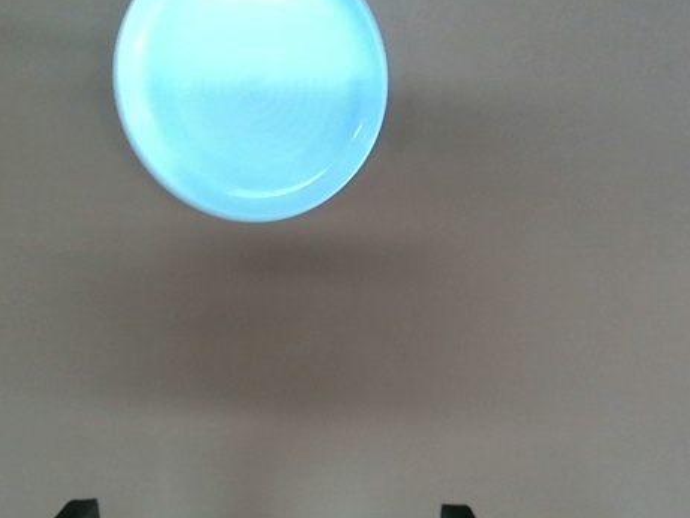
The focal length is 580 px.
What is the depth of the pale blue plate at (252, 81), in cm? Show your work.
Real size ≈ 18.8 cm
Opposite edges: (114, 83), (386, 83)
Size in pixels = 386 - 114 = 272 px
Depth = focal length * real size / size in pixels = 580 * 18.8 / 272 = 40.1 cm
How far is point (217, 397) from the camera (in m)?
0.536
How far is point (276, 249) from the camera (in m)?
0.470
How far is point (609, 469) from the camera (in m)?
0.587
